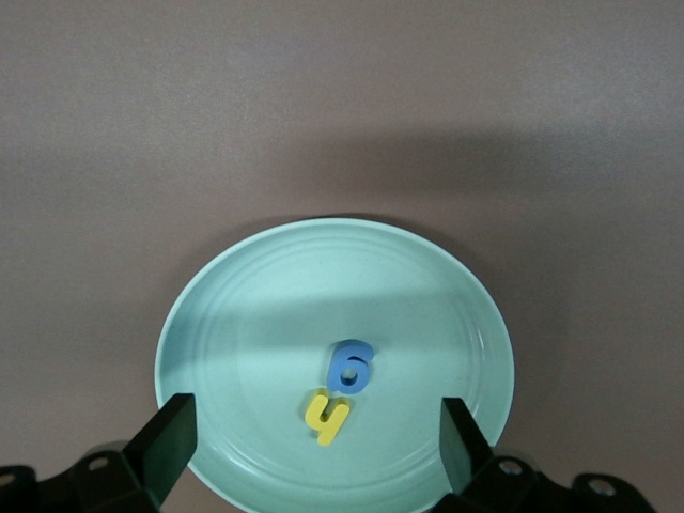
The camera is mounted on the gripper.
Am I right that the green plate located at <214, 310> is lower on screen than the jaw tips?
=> Nope
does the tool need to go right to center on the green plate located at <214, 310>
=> Nope
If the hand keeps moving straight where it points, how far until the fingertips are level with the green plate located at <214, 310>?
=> Roughly 74 millimeters
